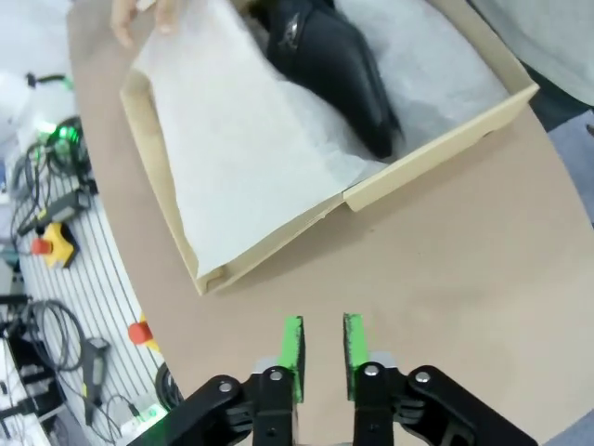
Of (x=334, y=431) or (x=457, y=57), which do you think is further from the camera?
(x=334, y=431)

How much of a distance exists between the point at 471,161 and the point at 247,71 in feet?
0.863

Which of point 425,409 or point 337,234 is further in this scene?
point 337,234

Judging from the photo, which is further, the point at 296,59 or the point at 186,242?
the point at 186,242

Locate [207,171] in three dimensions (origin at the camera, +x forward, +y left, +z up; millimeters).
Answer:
(362, 98, 66)

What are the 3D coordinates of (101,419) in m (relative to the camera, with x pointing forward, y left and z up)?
(0.603, 0.453, -0.440)

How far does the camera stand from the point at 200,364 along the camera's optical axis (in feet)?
1.380

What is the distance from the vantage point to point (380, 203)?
37.0 centimetres

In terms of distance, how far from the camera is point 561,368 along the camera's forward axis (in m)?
0.298

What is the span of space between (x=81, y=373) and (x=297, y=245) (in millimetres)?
652

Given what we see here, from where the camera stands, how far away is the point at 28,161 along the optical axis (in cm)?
61.9

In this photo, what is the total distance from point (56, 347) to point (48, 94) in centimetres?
62.1

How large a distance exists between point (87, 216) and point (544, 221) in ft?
2.688

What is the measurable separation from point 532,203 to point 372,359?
34.0 centimetres

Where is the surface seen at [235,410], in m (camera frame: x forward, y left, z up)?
(0.090, 0.018, -0.054)

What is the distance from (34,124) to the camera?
579 mm

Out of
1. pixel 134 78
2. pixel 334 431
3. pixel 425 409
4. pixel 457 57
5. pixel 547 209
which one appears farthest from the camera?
pixel 134 78

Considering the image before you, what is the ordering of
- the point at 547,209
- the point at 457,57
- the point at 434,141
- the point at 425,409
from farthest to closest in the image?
the point at 547,209
the point at 457,57
the point at 434,141
the point at 425,409

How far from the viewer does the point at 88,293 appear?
63.5 cm

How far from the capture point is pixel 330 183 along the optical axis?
10.34 inches

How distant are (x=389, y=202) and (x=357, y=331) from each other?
0.268 m

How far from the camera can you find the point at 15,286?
1075mm

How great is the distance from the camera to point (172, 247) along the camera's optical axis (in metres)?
0.438
